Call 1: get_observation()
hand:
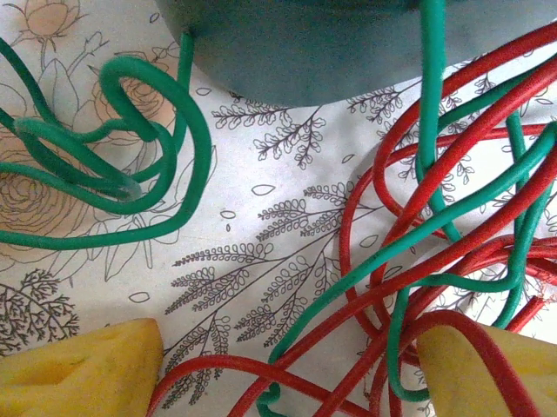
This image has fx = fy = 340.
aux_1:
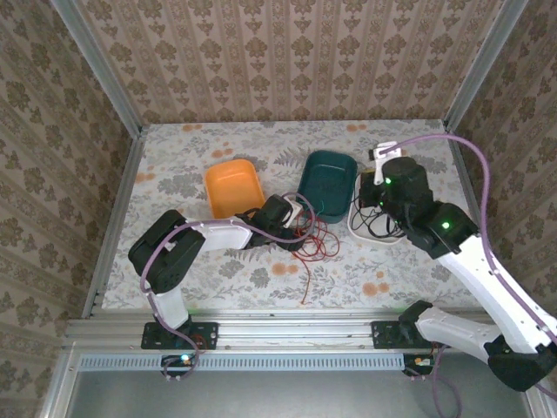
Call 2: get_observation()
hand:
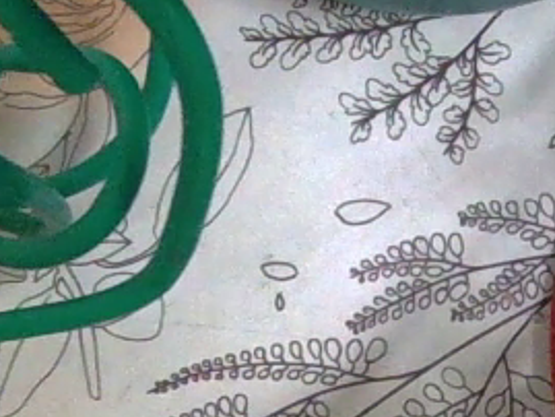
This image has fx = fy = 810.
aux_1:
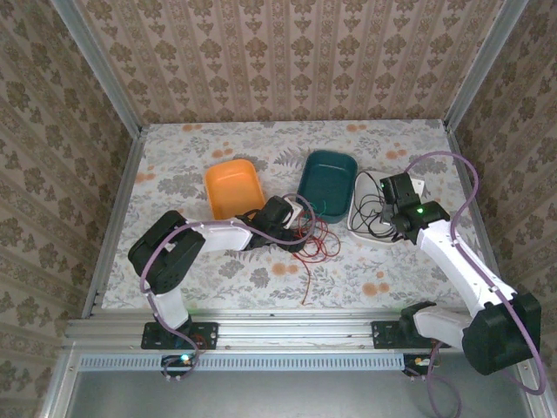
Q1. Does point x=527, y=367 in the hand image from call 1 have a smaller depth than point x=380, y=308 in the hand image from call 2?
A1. yep

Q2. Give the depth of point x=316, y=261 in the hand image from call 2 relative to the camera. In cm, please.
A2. approximately 10.4 cm

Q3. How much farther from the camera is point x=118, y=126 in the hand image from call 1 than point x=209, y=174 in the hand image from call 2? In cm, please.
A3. 3.2 cm

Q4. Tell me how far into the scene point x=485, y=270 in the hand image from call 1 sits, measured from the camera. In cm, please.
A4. approximately 10.9 cm

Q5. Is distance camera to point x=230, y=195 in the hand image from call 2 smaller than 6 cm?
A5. nope

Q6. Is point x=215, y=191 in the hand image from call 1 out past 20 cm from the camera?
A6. nope

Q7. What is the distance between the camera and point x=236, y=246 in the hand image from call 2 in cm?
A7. approximately 10.5 cm

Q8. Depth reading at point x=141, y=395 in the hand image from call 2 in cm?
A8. approximately 10.2 cm

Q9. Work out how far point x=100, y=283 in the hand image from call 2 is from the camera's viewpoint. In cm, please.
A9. approximately 10.6 cm

